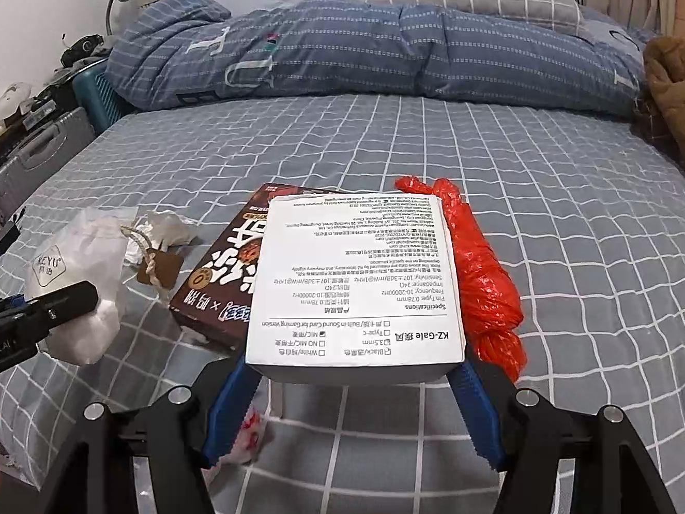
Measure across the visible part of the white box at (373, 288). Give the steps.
True span ~ 7.0 cm
Edges: (254, 291), (457, 287)
Span in pixels = sqrt((457 - 254)**2 + (291 - 287)**2) = 203 px
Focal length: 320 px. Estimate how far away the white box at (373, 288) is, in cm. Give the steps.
Depth = focal length * true span / span in pixels = 320 * 7.0 / 203 = 11.0 cm
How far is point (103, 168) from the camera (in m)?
0.529
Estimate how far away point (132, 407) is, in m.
0.179
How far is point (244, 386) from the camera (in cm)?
8.9
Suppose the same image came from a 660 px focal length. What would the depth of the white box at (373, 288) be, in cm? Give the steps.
Depth = focal length * true span / span in pixels = 660 * 7.0 / 203 = 22.8 cm
